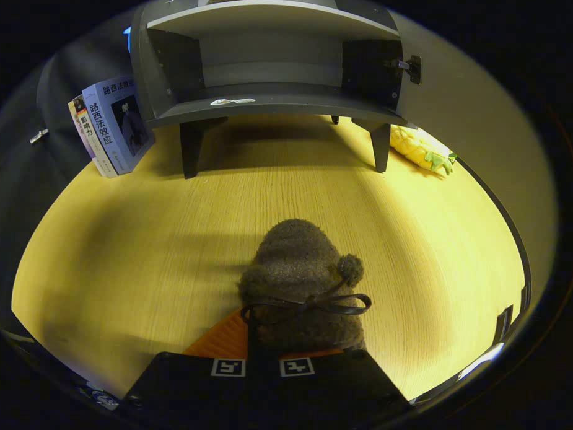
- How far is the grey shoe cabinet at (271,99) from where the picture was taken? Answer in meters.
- 0.232 m or so.
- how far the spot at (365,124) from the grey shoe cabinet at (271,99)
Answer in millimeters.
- The distance is about 160 mm.
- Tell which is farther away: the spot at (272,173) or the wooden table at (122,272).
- It would be the spot at (272,173).
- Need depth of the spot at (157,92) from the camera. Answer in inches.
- The camera is 7.2 in from the spot at (157,92).
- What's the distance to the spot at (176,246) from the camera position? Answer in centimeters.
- The spot at (176,246) sits about 20.4 cm away.
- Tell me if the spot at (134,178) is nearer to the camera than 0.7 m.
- Yes
